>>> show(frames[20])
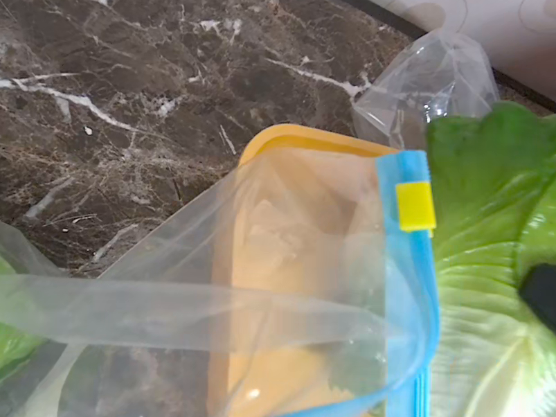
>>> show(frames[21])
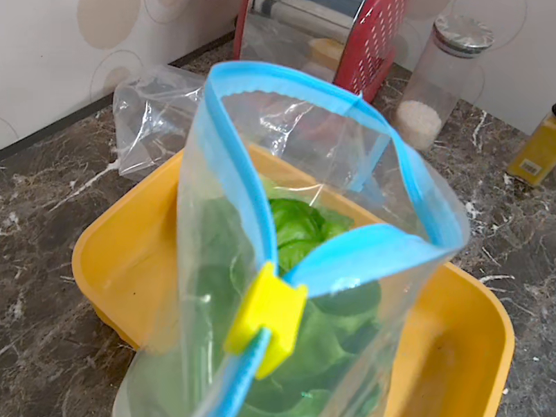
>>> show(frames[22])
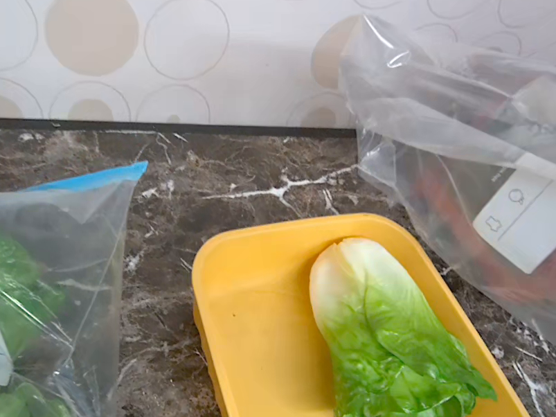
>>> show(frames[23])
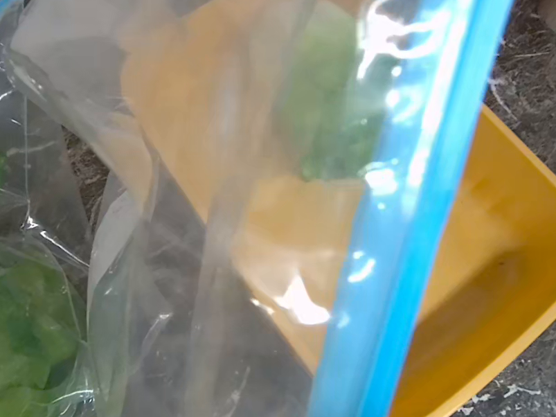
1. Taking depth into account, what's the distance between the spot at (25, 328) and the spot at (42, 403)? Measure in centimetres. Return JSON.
{"answer_cm": 4.0}
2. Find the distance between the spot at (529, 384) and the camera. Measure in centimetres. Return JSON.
{"answer_cm": 41.1}
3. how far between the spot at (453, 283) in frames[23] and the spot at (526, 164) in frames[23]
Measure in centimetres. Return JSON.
{"answer_cm": 10.6}
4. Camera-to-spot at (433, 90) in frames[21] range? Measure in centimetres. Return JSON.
{"answer_cm": 64.1}
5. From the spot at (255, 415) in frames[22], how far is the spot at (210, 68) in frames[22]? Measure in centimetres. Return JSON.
{"answer_cm": 39.3}
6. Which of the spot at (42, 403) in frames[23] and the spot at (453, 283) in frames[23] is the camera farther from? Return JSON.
{"answer": "spot at (453, 283) in frames[23]"}
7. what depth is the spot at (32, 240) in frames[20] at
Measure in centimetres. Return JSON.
{"answer_cm": 29.2}
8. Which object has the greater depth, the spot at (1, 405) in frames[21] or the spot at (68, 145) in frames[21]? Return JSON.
{"answer": "spot at (68, 145) in frames[21]"}
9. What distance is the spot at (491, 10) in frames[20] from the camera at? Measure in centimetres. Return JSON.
{"answer_cm": 59.7}
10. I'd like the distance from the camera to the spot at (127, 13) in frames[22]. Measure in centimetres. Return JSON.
{"answer_cm": 50.4}
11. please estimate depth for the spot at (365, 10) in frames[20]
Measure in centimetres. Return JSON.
{"answer_cm": 53.9}
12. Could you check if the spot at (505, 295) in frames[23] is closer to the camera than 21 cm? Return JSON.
{"answer": false}
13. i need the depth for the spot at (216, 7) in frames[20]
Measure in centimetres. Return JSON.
{"answer_cm": 42.1}
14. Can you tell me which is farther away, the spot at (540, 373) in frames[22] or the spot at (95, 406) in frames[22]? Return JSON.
{"answer": "spot at (540, 373) in frames[22]"}
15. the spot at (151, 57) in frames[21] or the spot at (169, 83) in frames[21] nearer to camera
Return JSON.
{"answer": "spot at (169, 83) in frames[21]"}
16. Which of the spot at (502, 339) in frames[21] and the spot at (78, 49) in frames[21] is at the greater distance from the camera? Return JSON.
{"answer": "spot at (78, 49) in frames[21]"}
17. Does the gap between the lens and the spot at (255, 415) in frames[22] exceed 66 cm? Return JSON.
{"answer": false}
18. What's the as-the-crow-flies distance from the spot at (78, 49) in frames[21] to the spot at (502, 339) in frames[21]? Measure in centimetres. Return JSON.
{"answer_cm": 57.3}
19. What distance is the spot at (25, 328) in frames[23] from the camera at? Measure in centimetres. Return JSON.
{"answer_cm": 24.3}
